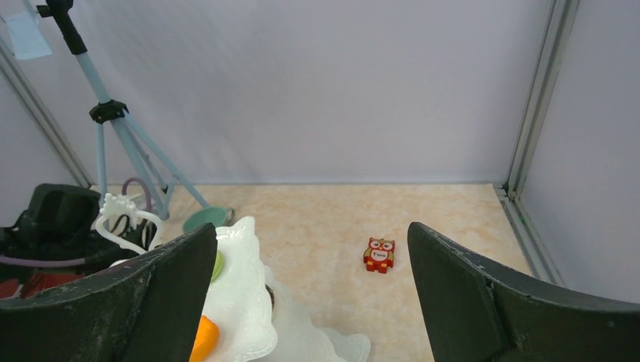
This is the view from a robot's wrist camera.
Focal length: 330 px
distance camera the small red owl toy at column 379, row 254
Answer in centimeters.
Along the camera's viewing axis, the small red owl toy at column 379, row 254 is 59.9 cm out.
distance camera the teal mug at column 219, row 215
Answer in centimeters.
Along the camera's viewing axis, the teal mug at column 219, row 215 is 69.5 cm out.
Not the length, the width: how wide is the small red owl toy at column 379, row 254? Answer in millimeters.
The width of the small red owl toy at column 379, row 254 is 53 mm.
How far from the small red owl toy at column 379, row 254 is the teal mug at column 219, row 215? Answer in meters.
From the teal mug at column 219, row 215 to the small red owl toy at column 379, row 254 it is 0.343 m.
